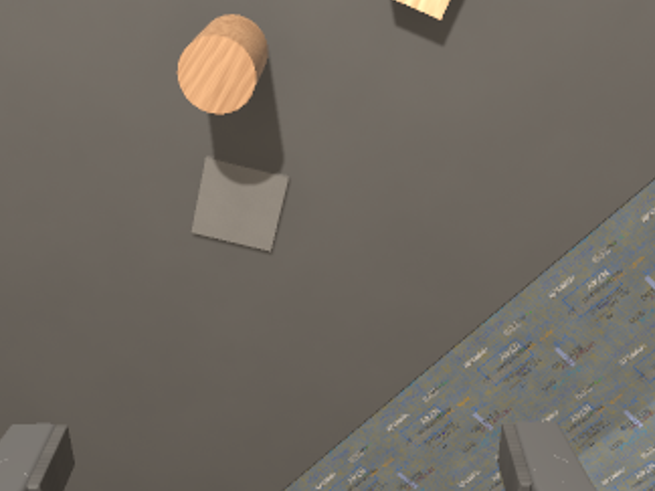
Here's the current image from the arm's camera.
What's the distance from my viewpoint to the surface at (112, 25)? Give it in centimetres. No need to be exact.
Around 45 cm.
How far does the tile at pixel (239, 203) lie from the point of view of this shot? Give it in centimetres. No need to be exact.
Close to 48 cm.
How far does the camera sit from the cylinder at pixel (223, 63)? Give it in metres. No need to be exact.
The cylinder at pixel (223, 63) sits about 0.39 m away.
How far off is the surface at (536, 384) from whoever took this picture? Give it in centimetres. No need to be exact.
Roughly 161 cm from the viewpoint.
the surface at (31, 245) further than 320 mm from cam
Yes
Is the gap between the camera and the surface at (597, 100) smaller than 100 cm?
Yes
